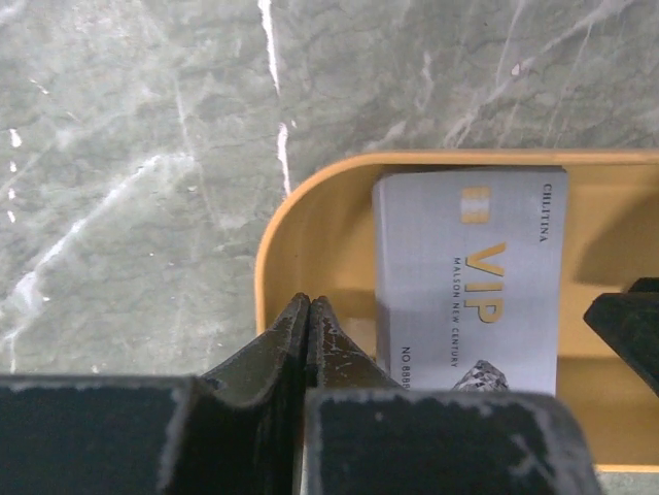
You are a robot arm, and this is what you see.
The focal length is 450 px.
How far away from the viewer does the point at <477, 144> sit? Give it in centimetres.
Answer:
The point at <477, 144> sits about 16.1 centimetres away.
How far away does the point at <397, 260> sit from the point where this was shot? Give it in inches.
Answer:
About 5.5 inches.
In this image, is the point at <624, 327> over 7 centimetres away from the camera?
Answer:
yes
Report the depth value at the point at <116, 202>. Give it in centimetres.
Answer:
It's about 17.1 centimetres away.
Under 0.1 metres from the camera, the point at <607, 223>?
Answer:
no
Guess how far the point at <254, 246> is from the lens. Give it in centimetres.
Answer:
17.3 centimetres.
